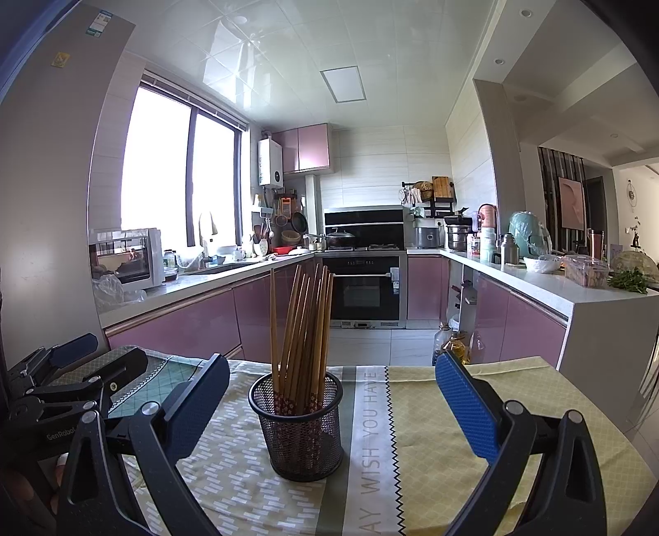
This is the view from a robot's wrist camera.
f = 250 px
Prompt: Guess how far the point at x=392, y=181 is from the lens. Reply in plain English.
Response: Its depth is about 2.72 m.

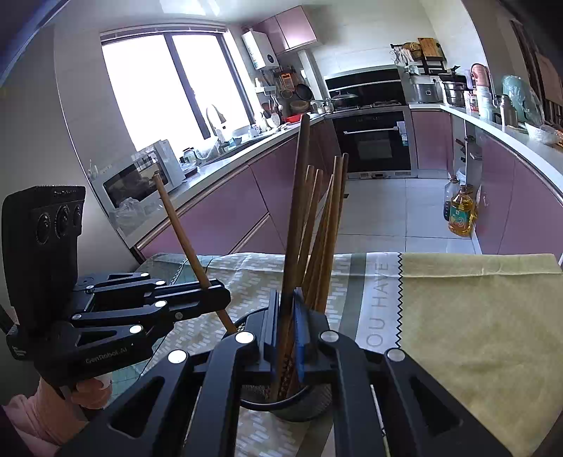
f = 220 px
Prompt: Guess how far the point at x=398, y=128 is from the lens. Reply in plain English.
Response: Its depth is about 1.67 m.

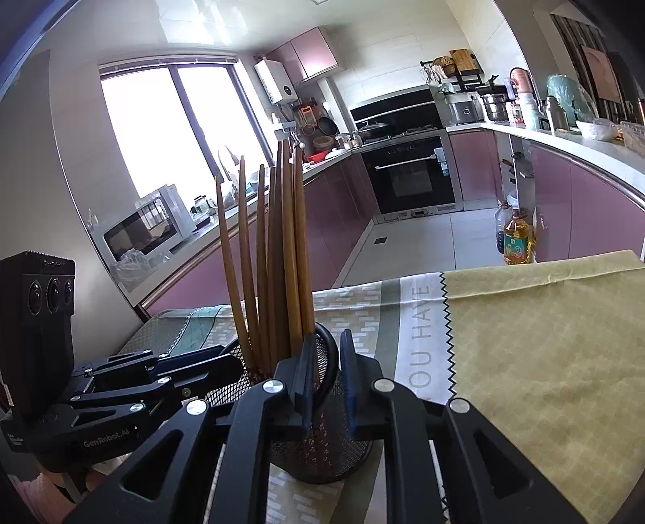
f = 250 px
Prompt: Guess how far the point at x=473, y=333 is from the lens. Reply in plain English.
Response: Its depth is about 0.19 m.

